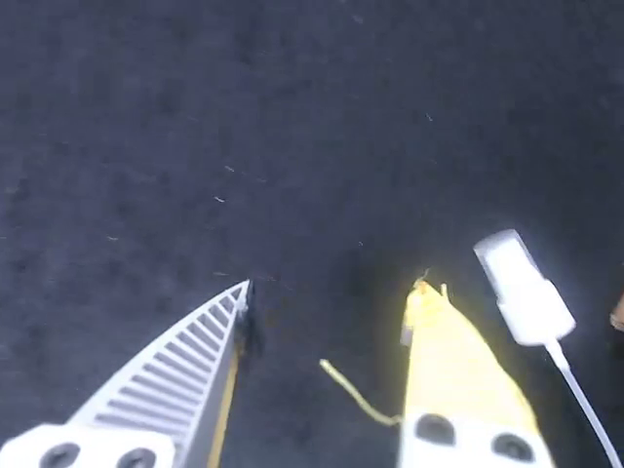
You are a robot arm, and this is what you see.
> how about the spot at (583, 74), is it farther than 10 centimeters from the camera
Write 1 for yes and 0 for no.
1
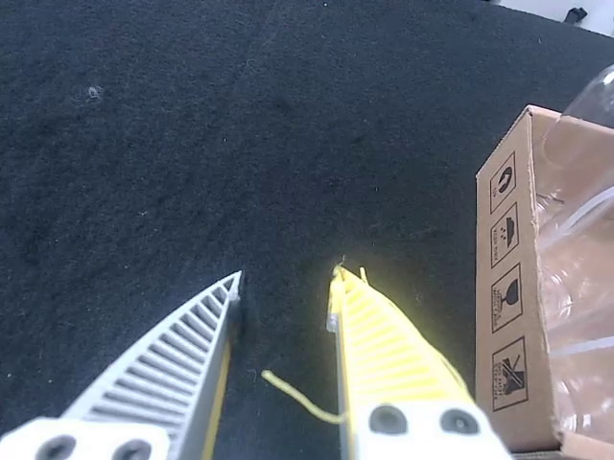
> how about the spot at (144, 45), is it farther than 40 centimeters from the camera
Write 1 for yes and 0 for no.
0
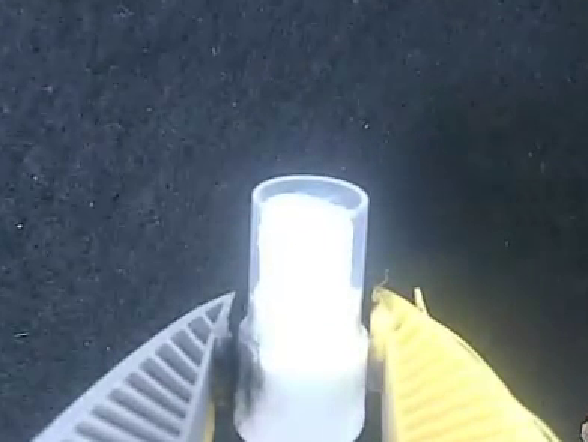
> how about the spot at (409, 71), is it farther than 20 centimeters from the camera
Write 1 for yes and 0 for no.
0
